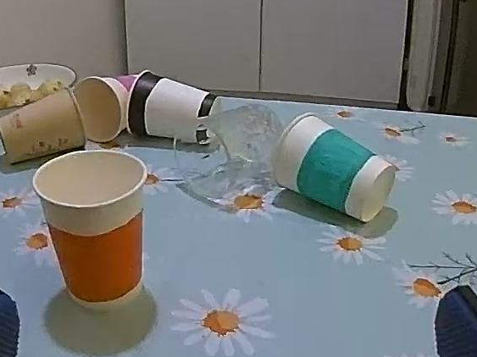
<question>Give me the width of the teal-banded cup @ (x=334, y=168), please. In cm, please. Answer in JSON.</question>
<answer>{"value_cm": 6.3}</answer>
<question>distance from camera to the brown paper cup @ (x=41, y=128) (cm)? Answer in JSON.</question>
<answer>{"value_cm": 51.9}</answer>
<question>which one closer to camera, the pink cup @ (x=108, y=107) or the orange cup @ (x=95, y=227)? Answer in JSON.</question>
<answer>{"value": "orange cup"}</answer>
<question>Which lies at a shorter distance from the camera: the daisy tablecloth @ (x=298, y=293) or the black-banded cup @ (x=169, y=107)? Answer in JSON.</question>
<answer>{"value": "daisy tablecloth"}</answer>
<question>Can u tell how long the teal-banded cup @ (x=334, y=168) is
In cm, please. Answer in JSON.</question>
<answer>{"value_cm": 10.5}</answer>
